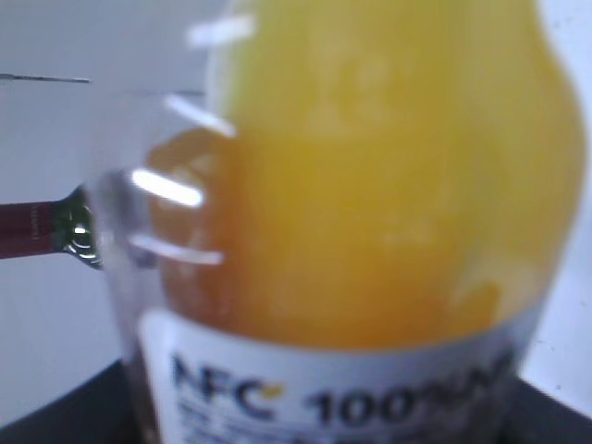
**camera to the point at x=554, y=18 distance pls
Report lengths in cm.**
16.9

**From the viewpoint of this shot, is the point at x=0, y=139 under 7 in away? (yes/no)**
No.

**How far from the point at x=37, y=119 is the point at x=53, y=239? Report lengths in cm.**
18.1

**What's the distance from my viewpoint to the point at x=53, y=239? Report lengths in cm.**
25.0

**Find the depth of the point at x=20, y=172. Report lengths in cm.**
38.7

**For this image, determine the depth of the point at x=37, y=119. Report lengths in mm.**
383

